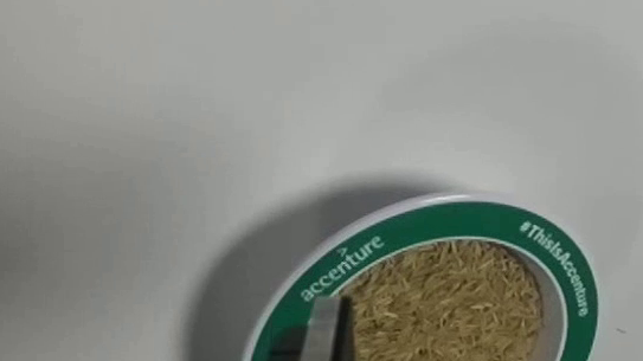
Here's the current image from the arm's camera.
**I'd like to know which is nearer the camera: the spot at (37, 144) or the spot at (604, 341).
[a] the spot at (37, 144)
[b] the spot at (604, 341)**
a

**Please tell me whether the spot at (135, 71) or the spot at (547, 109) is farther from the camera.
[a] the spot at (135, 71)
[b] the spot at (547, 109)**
b

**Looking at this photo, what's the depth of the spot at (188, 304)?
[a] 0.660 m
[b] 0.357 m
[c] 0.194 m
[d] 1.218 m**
b

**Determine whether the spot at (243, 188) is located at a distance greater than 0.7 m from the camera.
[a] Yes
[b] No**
b

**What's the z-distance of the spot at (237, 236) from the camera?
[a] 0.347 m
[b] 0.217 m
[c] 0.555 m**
a

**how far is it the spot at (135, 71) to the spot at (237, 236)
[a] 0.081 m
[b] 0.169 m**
a

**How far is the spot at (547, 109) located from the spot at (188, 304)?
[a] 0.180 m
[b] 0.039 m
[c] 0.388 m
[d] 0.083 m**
a

